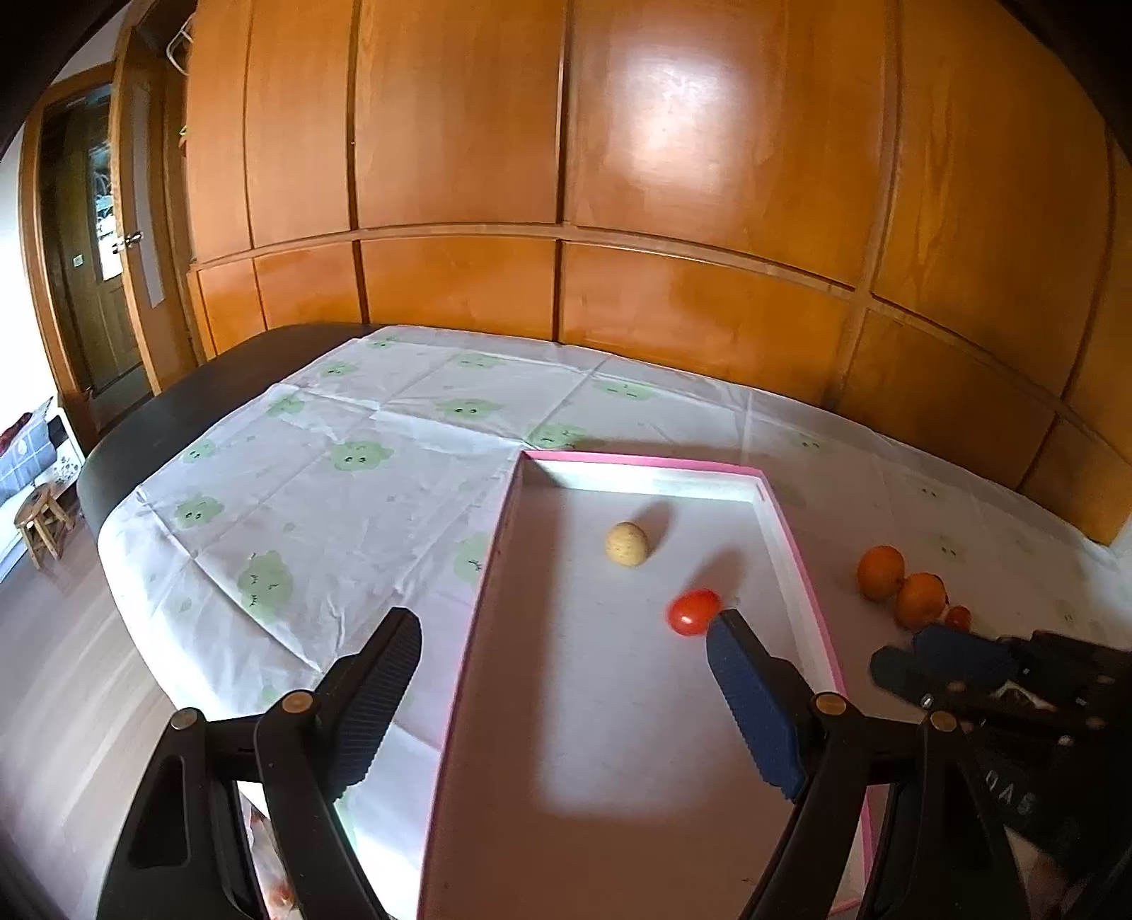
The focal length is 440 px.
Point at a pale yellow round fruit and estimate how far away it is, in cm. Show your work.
Location: (627, 543)
Endpoints: (627, 521), (627, 567)
Size in pixels = 567 - 521 = 46 px
True size ≈ 2.7 cm
Distance from the camera = focal length × true size / size in pixels = 440 × 2.7 / 46 = 25.8 cm
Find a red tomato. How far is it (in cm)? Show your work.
Location: (694, 613)
Endpoints: (676, 633), (709, 588)
Size in pixels = √((709 - 676)² + (633 - 588)²) = 56 px
True size ≈ 3.1 cm
Distance from the camera = focal length × true size / size in pixels = 440 × 3.1 / 56 = 24.4 cm
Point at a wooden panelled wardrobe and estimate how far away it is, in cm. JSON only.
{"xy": [637, 213], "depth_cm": 43.7}
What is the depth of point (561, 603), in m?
0.246
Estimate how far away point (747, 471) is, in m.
0.308
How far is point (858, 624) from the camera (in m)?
0.237
